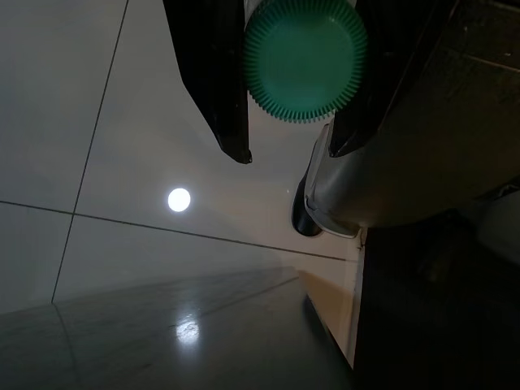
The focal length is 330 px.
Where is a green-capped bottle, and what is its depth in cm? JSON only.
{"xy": [305, 57], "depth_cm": 7.3}
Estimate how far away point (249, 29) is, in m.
0.07
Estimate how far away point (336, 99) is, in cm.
8.0
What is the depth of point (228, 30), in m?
0.07
